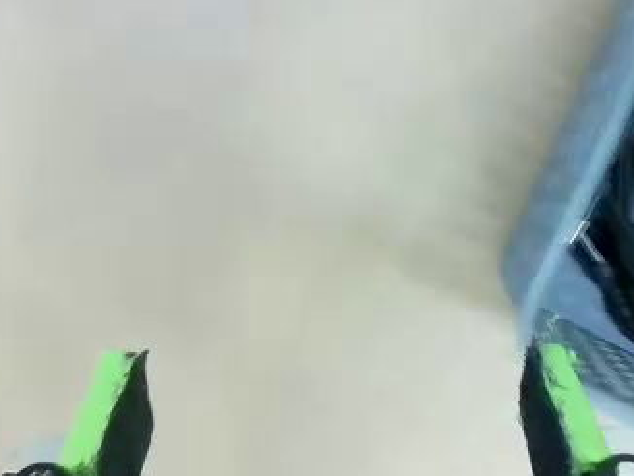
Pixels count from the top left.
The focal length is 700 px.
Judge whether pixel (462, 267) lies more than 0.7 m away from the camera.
no

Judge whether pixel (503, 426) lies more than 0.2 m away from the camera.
yes

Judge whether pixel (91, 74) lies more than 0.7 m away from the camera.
no

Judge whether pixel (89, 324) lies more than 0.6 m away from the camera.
no

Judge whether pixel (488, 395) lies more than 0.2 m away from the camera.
yes

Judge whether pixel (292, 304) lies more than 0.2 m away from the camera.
yes

